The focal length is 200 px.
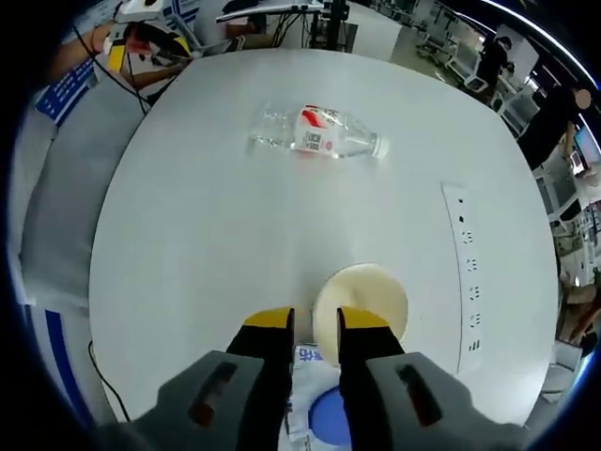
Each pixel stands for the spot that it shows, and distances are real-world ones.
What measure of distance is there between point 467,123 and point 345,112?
0.37 metres

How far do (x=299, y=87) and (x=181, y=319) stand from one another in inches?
16.34

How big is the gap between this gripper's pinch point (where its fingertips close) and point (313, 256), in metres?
0.08

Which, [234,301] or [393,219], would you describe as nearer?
[234,301]

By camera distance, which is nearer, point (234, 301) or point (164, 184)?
point (234, 301)

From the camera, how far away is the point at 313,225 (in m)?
0.22

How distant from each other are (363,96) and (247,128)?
234 mm

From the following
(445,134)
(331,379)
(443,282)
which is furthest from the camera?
(445,134)

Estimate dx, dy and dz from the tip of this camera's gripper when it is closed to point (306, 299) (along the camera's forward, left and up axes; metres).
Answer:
(0.063, 0.016, -0.027)

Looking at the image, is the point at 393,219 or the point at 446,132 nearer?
the point at 393,219

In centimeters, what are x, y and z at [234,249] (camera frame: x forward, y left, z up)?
(20.3, 8.4, -3.4)

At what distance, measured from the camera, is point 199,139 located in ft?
0.84

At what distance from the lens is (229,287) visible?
0.613 feet

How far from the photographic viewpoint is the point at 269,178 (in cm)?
23.9

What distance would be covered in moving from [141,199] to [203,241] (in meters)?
0.14

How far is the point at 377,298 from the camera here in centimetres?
11.9

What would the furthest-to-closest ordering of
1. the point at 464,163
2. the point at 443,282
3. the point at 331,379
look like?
the point at 464,163, the point at 443,282, the point at 331,379

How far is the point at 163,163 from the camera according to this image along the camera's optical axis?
0.774 feet

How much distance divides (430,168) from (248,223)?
0.933 feet

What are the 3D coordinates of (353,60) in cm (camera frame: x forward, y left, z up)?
(40.2, -11.6, 43.0)

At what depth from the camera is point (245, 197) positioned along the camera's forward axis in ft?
0.74

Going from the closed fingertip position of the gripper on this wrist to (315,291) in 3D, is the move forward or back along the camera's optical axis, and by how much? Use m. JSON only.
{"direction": "forward", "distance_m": 0.066}

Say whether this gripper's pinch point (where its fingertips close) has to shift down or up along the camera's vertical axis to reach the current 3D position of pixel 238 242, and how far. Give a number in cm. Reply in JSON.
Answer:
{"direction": "up", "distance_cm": 2.9}

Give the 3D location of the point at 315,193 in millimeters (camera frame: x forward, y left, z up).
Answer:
(236, -5, 31)

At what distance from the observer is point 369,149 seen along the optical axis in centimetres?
23.3

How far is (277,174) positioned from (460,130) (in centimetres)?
44.1

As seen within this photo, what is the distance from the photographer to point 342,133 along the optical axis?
0.21 metres
